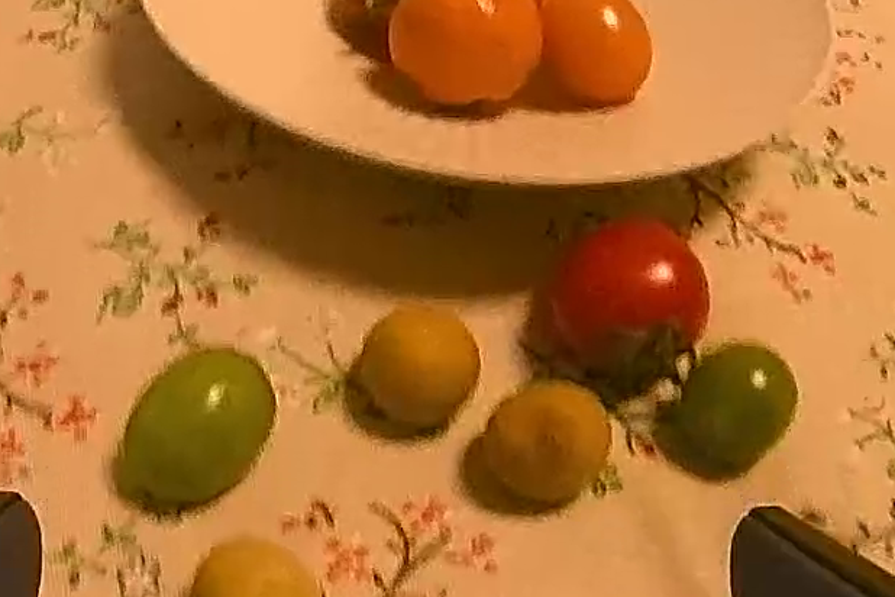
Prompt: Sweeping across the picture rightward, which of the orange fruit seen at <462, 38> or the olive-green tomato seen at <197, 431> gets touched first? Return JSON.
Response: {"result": "the olive-green tomato"}

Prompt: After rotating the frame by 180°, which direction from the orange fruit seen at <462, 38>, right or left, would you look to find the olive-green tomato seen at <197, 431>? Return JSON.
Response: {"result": "right"}

